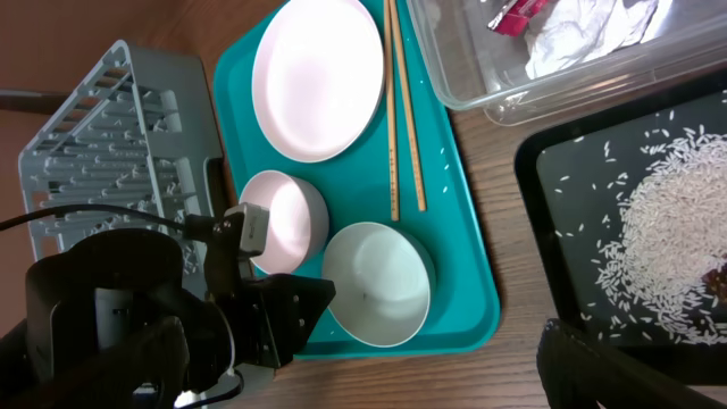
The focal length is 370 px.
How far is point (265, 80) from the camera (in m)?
0.453
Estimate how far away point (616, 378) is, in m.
0.067
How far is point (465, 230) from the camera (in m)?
0.343
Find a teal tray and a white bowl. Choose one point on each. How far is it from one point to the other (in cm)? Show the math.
Teal tray: at (349, 177), depth ≈ 41.0 cm
White bowl: at (377, 261), depth ≈ 39.5 cm
Difference in the image plane ≈ 9.6 cm
Depth difference = 41.0 - 39.5 = 1.5 cm
Distance = √(difference in the image plane² + depth difference²) = √(9.6² + 1.5²) = 9.7 cm
